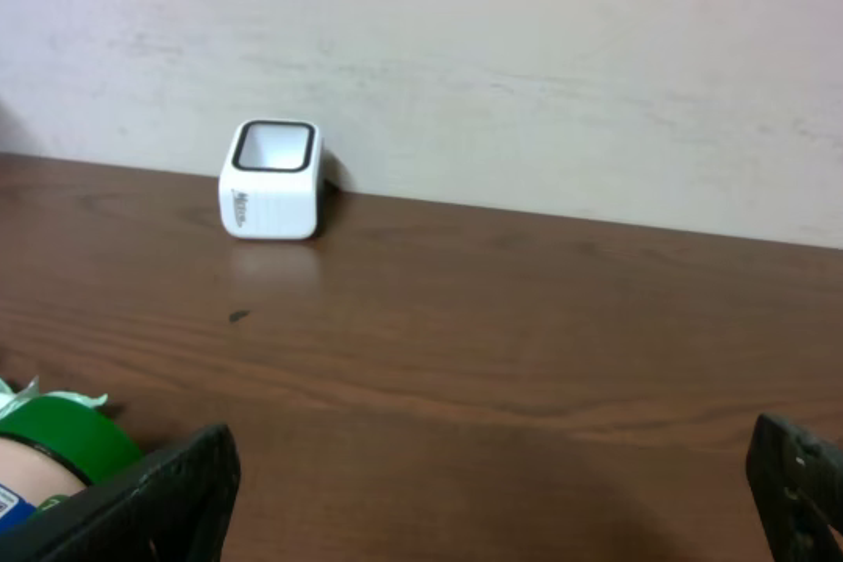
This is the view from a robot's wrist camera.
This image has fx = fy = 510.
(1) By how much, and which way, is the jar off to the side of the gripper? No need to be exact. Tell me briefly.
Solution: 175mm left, roughly.
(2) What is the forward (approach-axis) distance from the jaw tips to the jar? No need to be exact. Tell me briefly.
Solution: 86mm more.
